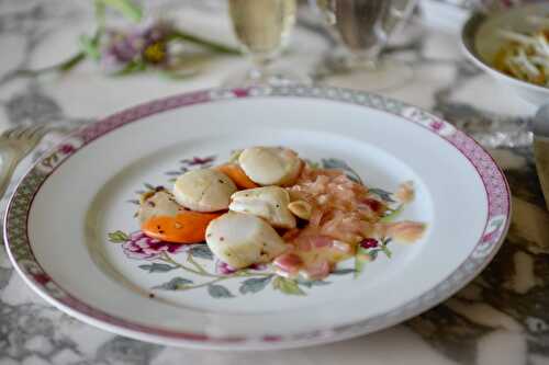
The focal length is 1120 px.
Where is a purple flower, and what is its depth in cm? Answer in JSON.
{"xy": [135, 46], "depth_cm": 81.1}
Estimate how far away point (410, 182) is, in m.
0.61
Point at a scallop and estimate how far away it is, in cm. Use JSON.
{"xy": [244, 240], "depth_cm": 55.0}
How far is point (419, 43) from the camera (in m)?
0.84
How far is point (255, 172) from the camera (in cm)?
60.4
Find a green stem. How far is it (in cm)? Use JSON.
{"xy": [203, 43], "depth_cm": 84.3}
